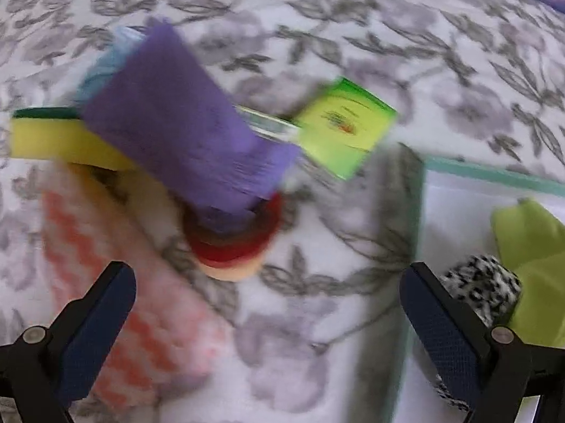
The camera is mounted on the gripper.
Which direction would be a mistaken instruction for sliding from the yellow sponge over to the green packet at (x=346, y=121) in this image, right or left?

left

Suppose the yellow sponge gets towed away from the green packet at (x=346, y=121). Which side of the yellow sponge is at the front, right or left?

left

